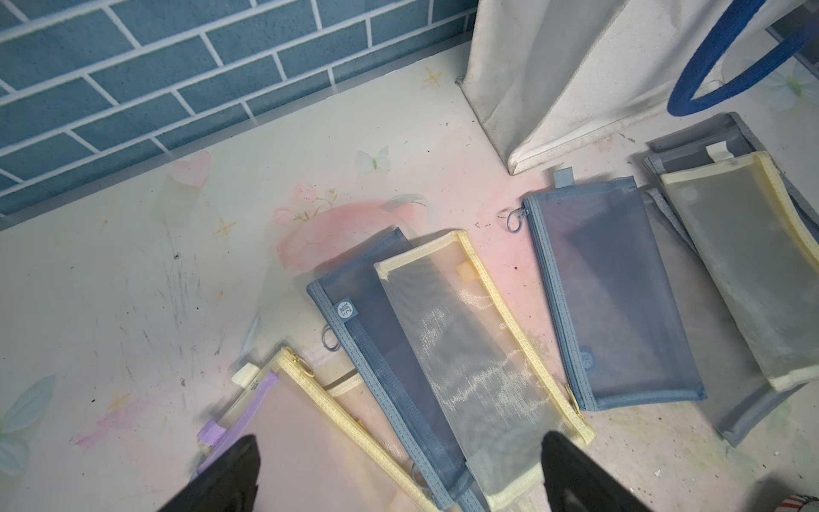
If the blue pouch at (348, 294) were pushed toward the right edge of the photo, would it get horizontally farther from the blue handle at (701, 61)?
no

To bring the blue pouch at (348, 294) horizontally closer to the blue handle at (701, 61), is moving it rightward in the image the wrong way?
no

